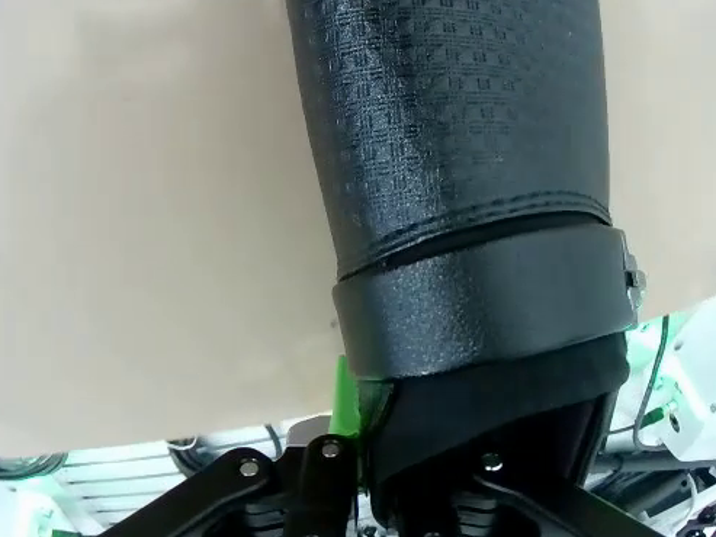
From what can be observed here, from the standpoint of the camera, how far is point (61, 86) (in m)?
0.140

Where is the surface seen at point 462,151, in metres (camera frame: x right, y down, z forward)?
(0.019, -0.021, 0.093)

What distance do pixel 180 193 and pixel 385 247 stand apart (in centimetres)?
9.6

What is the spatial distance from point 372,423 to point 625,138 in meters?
0.145

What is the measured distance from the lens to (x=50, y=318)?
188mm

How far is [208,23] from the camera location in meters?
0.138

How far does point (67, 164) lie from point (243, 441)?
1.149 feet

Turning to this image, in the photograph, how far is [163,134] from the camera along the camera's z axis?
6.12 inches

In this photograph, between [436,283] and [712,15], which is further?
[712,15]

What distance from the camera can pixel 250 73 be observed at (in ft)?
0.488

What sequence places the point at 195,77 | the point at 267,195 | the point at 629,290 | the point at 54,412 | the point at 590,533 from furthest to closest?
the point at 54,412 > the point at 267,195 > the point at 195,77 > the point at 629,290 > the point at 590,533

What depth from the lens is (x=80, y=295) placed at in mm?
184

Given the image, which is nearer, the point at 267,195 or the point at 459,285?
the point at 459,285

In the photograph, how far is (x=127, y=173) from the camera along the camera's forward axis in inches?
6.32

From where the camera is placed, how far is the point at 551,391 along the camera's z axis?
0.090 meters

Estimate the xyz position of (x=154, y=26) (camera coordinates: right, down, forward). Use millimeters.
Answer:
(-60, -71, 136)

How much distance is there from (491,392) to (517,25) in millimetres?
71

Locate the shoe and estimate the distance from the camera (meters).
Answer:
(453, 111), 0.093 meters
